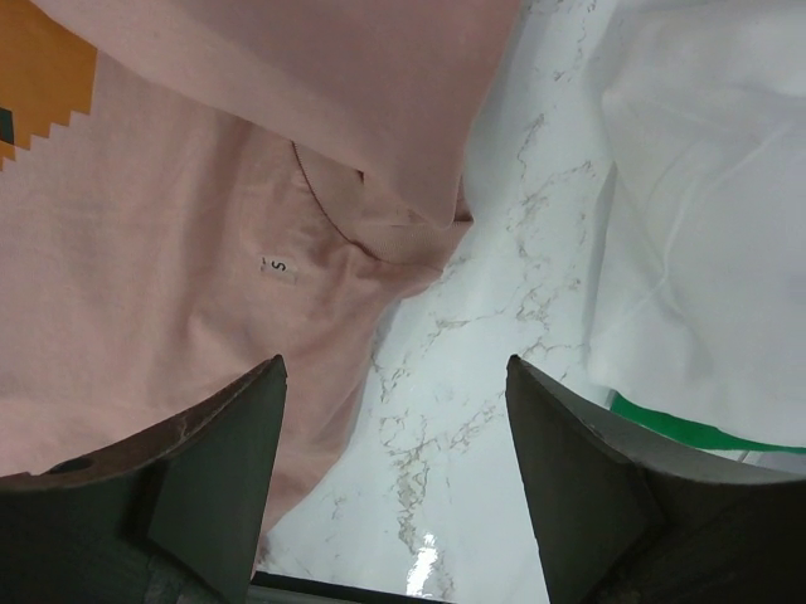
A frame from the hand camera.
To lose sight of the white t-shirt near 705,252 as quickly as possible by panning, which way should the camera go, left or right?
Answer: Left
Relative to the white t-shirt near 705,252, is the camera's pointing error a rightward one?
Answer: No
